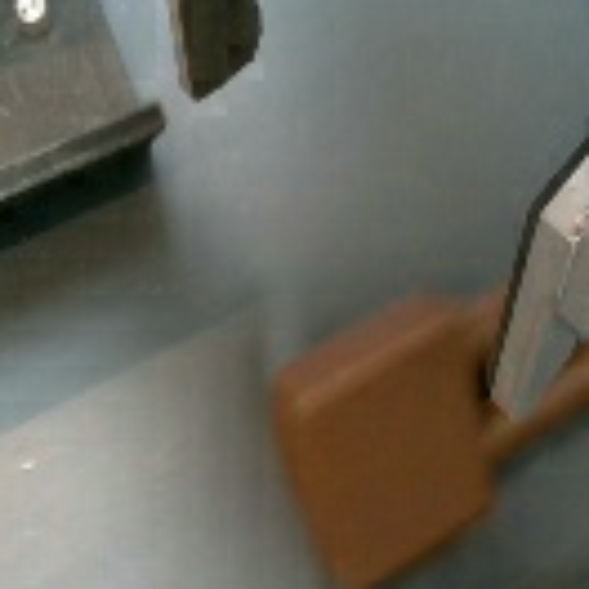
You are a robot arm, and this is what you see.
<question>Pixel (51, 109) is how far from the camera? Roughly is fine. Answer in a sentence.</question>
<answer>Pixel (51, 109) sits about 0.22 meters away.</answer>
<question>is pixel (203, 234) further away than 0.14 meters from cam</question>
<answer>Yes.</answer>
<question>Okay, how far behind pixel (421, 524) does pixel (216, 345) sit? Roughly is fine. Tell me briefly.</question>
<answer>Something like 0.04 meters.</answer>
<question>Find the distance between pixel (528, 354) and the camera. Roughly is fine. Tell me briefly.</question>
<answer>About 0.12 meters from the camera.</answer>
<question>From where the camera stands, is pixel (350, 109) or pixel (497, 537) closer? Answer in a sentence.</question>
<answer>Pixel (497, 537) is the nearer one.</answer>
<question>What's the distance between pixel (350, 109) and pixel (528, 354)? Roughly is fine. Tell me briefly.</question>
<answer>About 0.13 meters apart.</answer>
